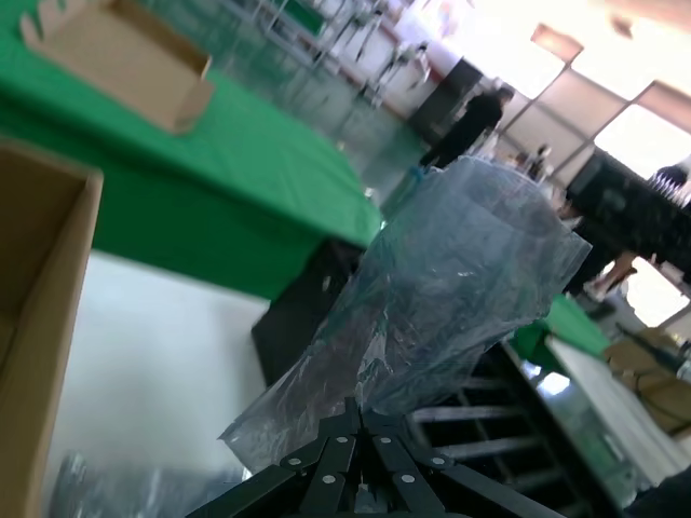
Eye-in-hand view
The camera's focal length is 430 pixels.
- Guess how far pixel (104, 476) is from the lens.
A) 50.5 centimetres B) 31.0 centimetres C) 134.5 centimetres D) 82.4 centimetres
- B) 31.0 centimetres
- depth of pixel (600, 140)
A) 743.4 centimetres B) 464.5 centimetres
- A) 743.4 centimetres
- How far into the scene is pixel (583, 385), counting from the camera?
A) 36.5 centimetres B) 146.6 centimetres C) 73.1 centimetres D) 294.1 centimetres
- B) 146.6 centimetres
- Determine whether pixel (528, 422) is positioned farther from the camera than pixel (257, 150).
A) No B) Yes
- A) No
